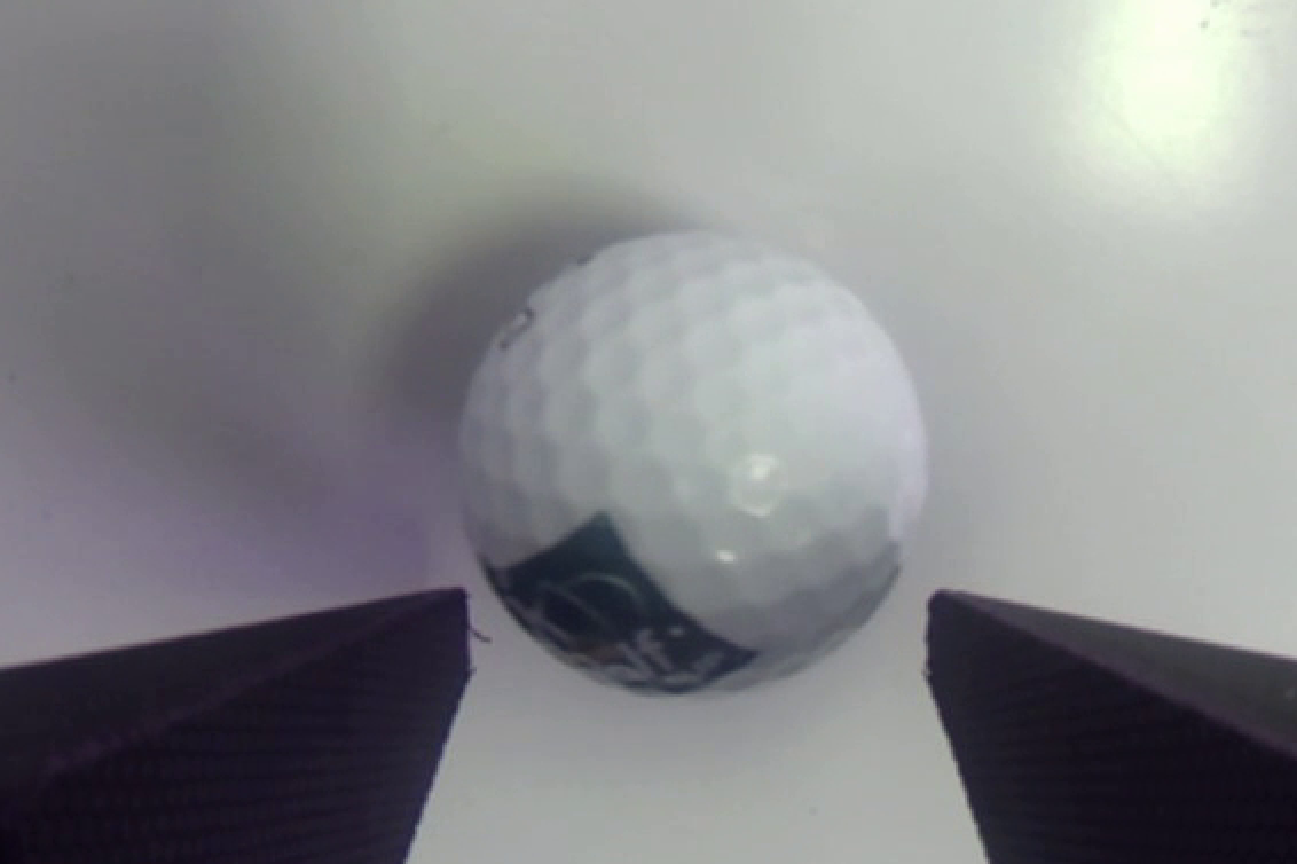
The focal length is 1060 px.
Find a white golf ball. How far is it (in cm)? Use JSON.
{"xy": [690, 452], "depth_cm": 9.5}
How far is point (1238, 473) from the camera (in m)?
0.124
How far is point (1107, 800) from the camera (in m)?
0.077
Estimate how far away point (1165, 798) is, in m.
0.069
